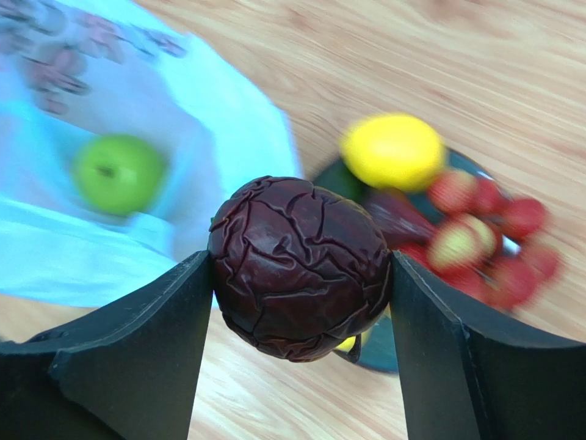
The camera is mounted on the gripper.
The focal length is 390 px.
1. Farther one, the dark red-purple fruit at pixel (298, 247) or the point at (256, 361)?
point at (256, 361)
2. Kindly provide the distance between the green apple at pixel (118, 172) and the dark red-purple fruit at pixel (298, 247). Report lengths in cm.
29
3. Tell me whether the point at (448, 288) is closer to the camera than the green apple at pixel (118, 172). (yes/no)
yes
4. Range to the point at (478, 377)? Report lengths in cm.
7
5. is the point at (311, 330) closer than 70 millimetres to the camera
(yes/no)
no
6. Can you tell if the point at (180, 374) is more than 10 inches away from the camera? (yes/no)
no
